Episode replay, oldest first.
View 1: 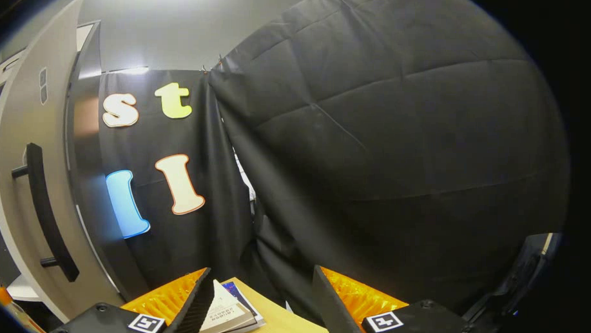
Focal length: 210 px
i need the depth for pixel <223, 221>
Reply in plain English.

It's roughly 91.4cm from the lens.

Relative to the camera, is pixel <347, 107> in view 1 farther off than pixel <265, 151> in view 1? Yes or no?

No

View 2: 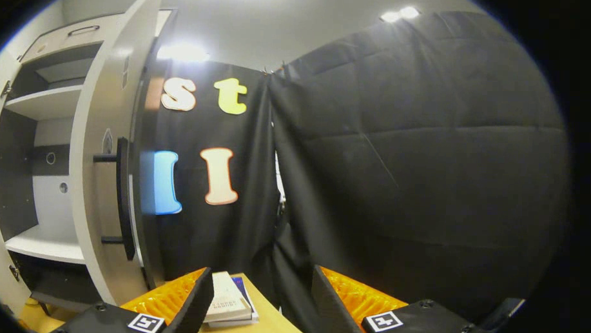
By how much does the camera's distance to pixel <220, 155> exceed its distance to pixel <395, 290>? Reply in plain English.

Pixel <220, 155> is farther by 46.8cm.

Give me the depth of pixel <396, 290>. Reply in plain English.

Looks like 49.7cm.

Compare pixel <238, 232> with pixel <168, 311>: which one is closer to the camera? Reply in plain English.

Should be pixel <168, 311>.

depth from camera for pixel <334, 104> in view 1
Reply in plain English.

Maybe 58.6cm.

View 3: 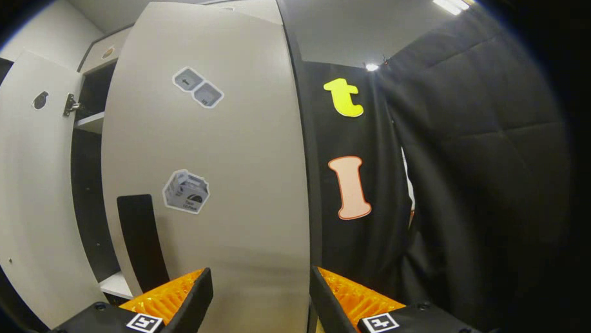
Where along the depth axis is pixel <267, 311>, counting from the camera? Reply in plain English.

About 24.1cm.

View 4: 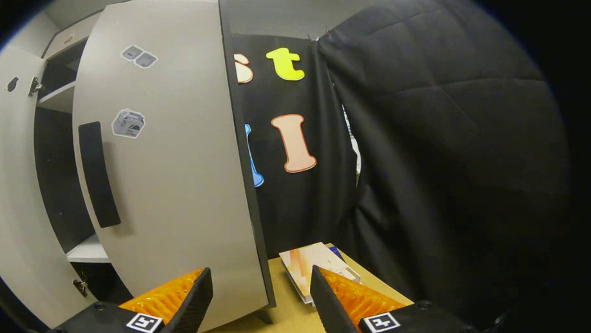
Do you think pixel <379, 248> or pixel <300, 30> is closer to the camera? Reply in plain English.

Pixel <379, 248> is the nearer one.

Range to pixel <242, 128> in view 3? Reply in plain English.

The camera is 24.3cm from pixel <242, 128> in view 3.

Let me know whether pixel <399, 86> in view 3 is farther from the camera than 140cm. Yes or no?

No

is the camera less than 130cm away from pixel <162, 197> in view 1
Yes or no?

Yes

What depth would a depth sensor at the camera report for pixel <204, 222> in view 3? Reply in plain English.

About 22.0cm.

